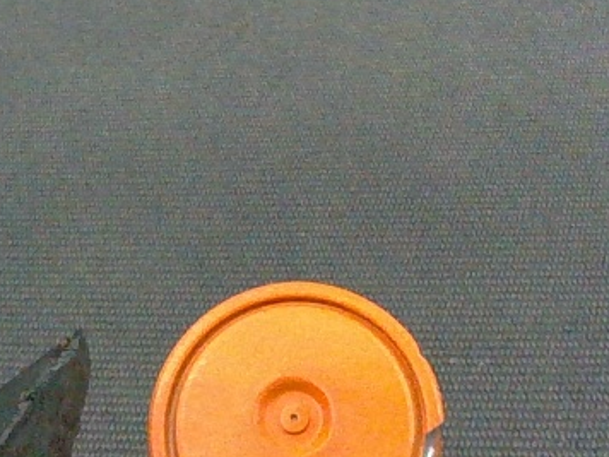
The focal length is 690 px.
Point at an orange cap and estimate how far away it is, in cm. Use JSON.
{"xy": [295, 418], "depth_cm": 10.2}
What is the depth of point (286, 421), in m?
0.101
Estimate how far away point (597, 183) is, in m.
0.223
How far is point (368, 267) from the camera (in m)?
0.210
